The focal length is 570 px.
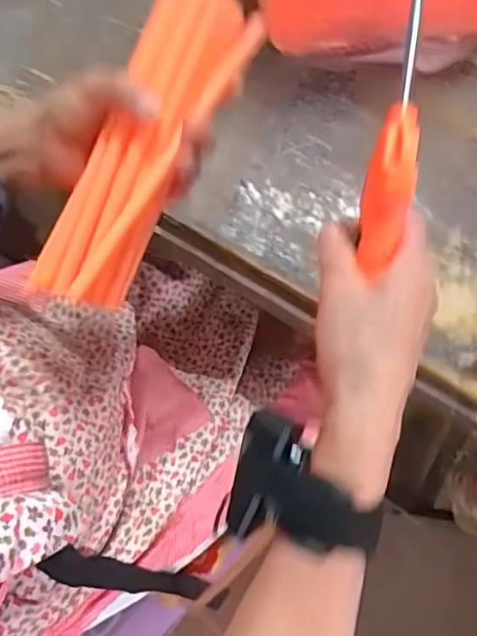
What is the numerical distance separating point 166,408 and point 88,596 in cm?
16.7

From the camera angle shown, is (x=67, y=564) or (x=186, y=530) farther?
(x=186, y=530)

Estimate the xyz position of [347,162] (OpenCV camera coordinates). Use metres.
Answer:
(0.096, -0.136, 0.501)

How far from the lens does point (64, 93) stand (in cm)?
35.1

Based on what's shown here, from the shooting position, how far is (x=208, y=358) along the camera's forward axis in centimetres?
57.5

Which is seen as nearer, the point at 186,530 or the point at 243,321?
the point at 186,530

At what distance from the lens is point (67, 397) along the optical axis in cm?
40.7

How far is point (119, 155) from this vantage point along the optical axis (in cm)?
34.7

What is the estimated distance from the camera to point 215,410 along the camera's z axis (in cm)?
52.4

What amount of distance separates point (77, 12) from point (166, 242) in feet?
0.80

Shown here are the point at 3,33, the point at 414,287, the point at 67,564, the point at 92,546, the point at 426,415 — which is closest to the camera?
the point at 414,287

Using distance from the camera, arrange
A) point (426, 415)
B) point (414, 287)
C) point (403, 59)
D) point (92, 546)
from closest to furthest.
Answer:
1. point (414, 287)
2. point (92, 546)
3. point (403, 59)
4. point (426, 415)

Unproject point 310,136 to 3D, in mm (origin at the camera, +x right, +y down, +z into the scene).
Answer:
(63, -160, 503)

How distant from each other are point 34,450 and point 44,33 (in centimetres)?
41.6

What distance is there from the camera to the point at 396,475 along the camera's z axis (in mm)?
1097

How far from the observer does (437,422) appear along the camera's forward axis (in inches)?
42.35

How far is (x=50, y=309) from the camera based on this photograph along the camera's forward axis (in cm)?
52.2

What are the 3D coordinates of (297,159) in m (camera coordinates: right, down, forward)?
(0.051, -0.139, 0.500)

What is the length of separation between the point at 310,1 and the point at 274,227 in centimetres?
18.1

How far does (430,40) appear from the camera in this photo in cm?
50.8

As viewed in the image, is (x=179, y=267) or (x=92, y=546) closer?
(x=92, y=546)

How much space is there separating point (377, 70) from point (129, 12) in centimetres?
23.6

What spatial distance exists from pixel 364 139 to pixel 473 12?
5.35 inches
